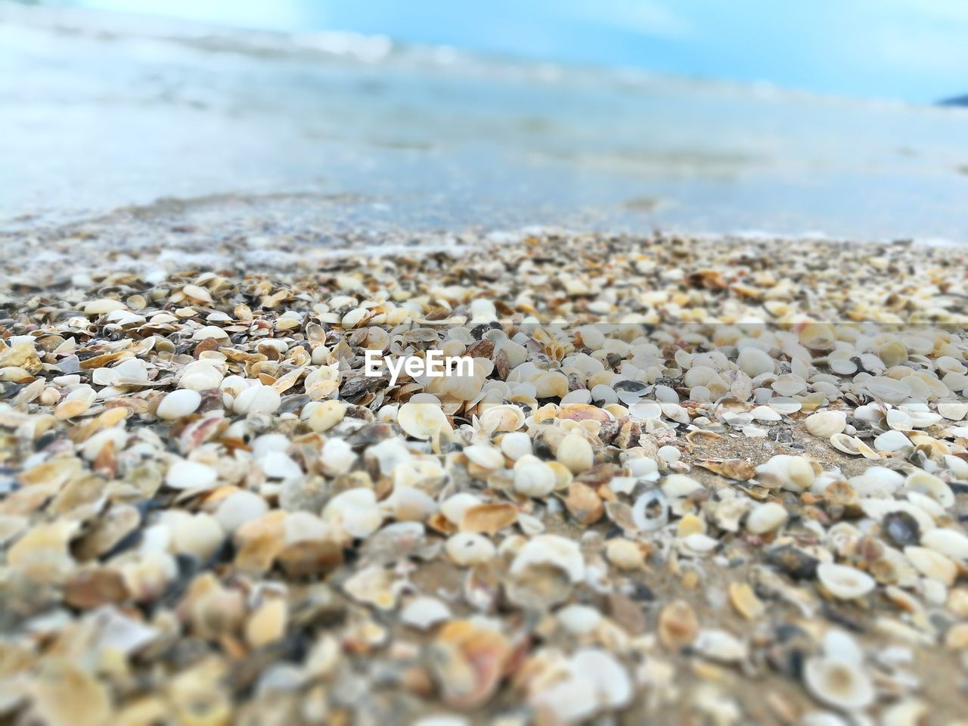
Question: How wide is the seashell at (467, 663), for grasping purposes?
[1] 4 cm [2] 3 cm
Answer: 2

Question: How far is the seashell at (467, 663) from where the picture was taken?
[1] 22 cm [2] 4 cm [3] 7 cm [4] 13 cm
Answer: 1

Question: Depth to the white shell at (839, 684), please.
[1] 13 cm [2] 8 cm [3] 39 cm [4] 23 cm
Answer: 4

